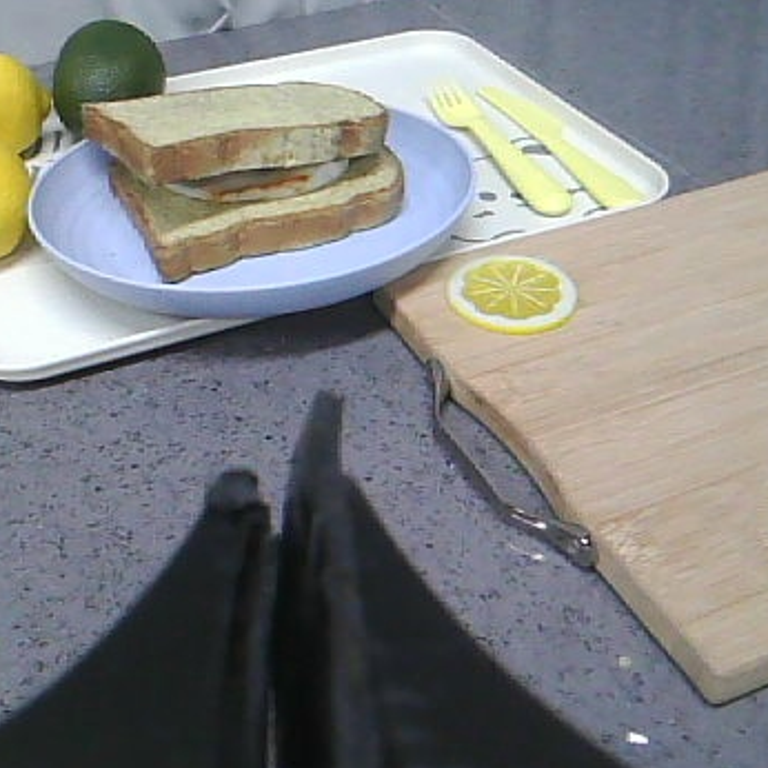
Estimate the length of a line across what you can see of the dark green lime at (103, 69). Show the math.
Physical span ≈ 6.8 cm
Edges: (53, 97), (154, 42)
Span in the image = √((154 − 53)² + (97 − 42)²) = 115 px
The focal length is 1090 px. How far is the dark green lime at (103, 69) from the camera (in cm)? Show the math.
Distance = focal length × physical span / span in the image = 1090 × 6.8 / 115 = 64.5 cm
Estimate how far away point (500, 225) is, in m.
0.573
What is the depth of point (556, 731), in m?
0.070
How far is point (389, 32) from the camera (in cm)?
81.0
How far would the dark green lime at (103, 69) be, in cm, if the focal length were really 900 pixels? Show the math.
Distance = focal length × physical span / span in the image = 900 × 6.8 / 115 = 53.2 cm
